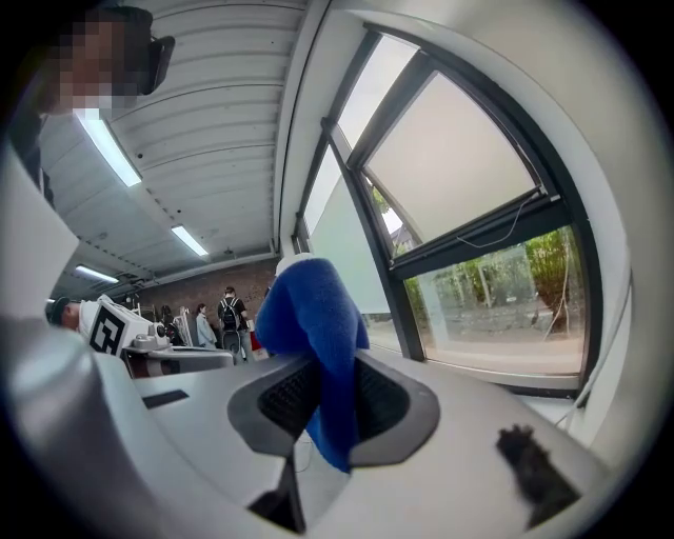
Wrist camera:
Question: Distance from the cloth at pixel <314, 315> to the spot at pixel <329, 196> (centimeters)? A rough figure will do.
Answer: roughly 177 centimeters

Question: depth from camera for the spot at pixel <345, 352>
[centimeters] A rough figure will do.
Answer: roughly 8 centimeters

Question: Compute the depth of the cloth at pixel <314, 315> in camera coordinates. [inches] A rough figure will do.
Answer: roughly 4 inches

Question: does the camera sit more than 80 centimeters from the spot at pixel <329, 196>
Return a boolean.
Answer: true

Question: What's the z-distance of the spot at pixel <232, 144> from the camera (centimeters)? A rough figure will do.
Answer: roughly 131 centimeters

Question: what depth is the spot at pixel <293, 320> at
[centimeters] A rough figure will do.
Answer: roughly 10 centimeters

